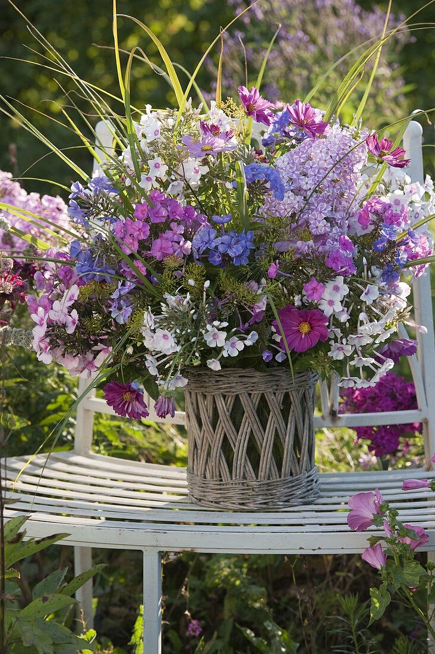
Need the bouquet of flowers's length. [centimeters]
about 53 cm
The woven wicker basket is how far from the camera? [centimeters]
about 148 cm
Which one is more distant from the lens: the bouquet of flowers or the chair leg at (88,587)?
the chair leg
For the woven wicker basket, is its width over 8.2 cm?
yes
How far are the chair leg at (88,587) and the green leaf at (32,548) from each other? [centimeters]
about 48 cm
